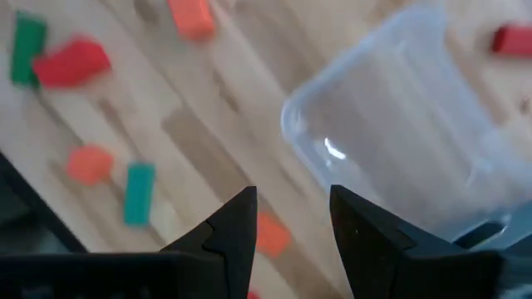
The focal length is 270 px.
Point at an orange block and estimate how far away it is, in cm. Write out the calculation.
Position in the image: (89, 166)
Opposite edges: (82, 183), (97, 146)
Size in pixels = sqrt((97 - 82)^2 + (183 - 146)^2) = 40 px
True size: about 4.5 cm
Depth = focal length * true size / size in pixels = 270 * 4.5 / 40 = 30.4 cm
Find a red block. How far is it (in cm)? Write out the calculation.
Position in the image: (67, 66)
Opposite edges: (40, 82), (102, 48)
Size in pixels = sqrt((102 - 40)^2 + (82 - 48)^2) = 71 px
True size: about 7.1 cm
Depth = focal length * true size / size in pixels = 270 * 7.1 / 71 = 27.0 cm
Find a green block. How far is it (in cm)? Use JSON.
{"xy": [32, 28], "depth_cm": 28.1}
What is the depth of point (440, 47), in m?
0.263
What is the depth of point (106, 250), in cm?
33.6
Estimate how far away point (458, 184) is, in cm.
28.5
